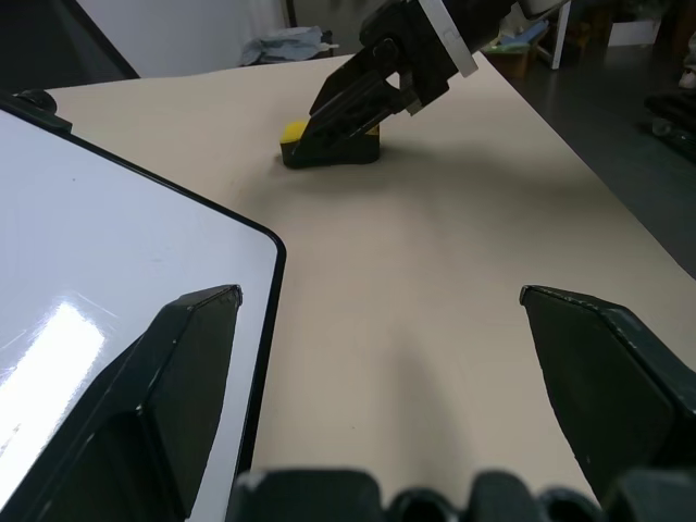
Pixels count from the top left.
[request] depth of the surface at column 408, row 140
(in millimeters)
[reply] approximately 318 mm
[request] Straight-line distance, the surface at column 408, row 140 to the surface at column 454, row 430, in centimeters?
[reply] approximately 22.8 cm
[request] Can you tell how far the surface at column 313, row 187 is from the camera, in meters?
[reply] approximately 0.278 m
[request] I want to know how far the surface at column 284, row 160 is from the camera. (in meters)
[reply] approximately 0.303 m
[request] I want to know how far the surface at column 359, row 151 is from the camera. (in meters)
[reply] approximately 0.291 m
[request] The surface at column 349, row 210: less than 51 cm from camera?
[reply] yep
